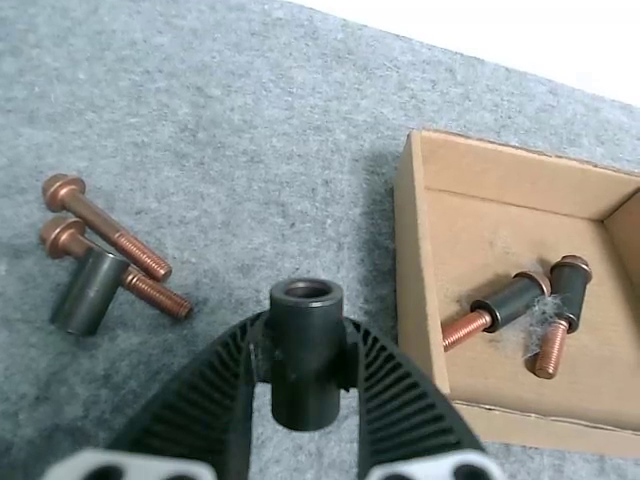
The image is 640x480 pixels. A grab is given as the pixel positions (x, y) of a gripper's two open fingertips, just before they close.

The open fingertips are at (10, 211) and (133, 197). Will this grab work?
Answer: Yes

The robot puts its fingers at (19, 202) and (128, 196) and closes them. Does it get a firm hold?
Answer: Yes

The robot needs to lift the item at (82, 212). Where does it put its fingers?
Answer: [[3, 291], [228, 271]]

